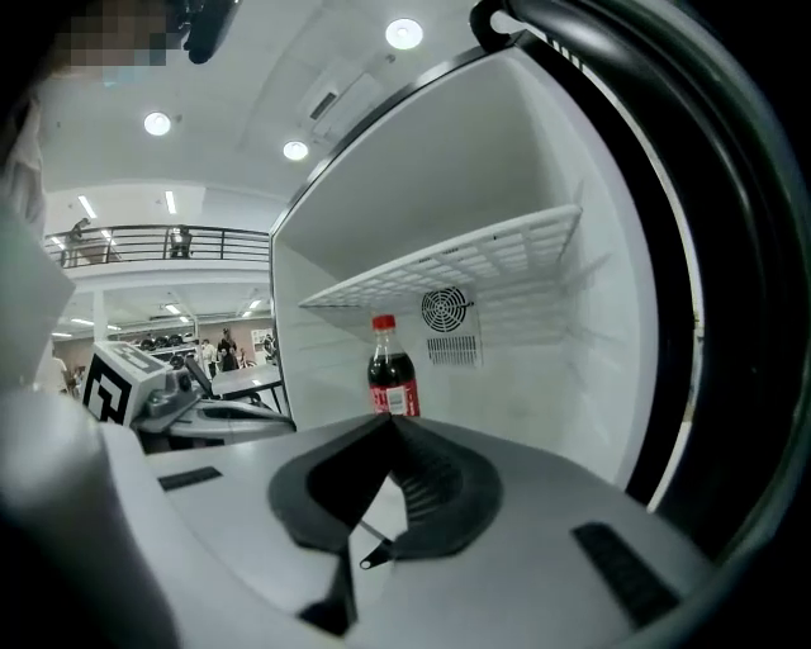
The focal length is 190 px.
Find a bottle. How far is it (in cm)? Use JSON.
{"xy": [393, 372], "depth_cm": 22.5}
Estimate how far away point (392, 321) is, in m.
0.237
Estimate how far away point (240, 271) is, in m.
3.439
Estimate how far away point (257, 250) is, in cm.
368.4
